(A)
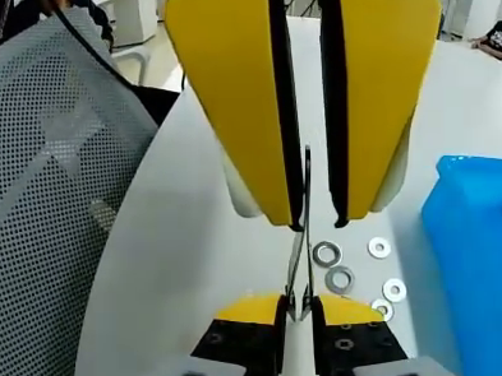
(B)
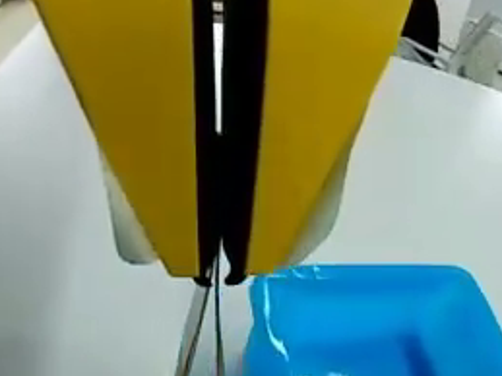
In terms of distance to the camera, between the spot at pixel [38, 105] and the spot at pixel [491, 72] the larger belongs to the spot at pixel [491, 72].
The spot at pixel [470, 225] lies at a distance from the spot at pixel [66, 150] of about 34.2 centimeters.
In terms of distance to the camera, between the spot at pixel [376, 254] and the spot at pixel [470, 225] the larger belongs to the spot at pixel [470, 225].
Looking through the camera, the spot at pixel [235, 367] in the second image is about 18.1 centimeters away.
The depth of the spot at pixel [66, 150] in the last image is 29.4 centimeters.
